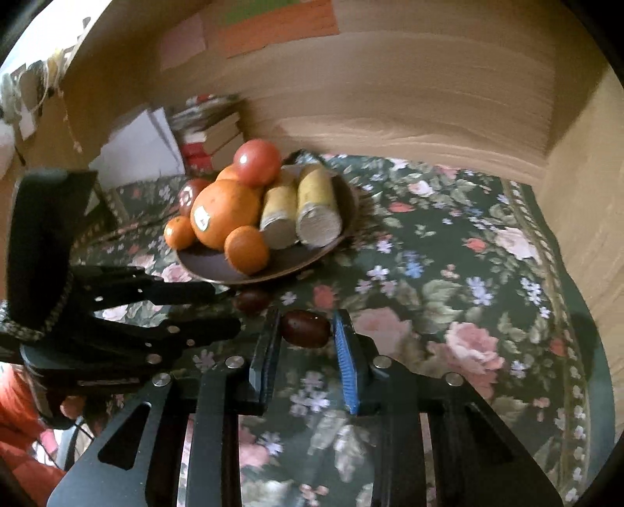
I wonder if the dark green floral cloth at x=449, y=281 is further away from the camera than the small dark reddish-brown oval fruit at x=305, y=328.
Yes
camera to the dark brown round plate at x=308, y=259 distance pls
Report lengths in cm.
17.9 cm
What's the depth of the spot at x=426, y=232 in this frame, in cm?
20.4 cm
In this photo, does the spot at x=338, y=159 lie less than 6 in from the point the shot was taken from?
No
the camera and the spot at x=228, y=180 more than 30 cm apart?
No
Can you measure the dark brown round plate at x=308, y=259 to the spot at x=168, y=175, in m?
0.311 m
